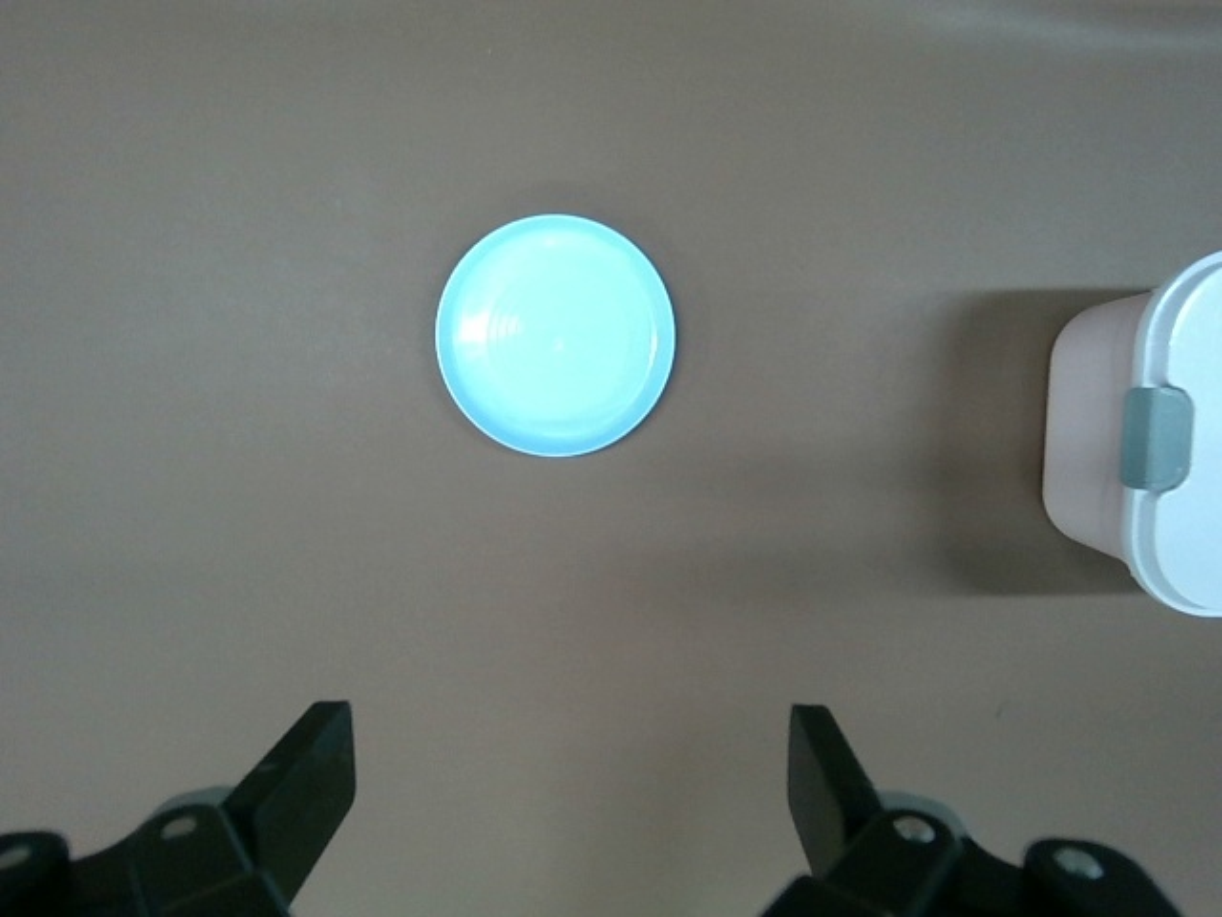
The blue plate is roughly 18.7 centimetres across.
